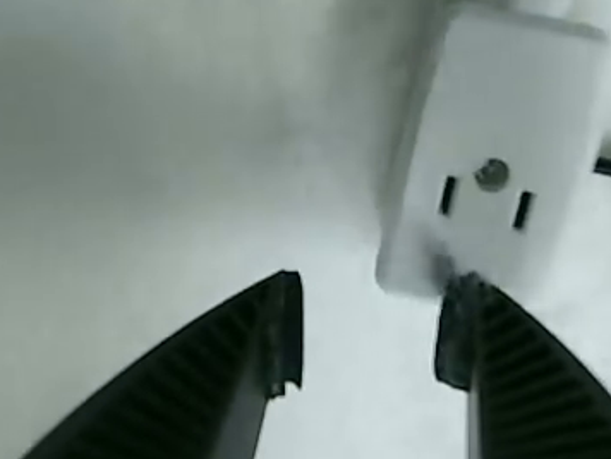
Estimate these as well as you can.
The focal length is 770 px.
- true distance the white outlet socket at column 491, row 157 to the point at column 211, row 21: 53 mm
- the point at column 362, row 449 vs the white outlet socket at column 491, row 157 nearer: The white outlet socket at column 491, row 157
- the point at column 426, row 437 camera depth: 162 mm
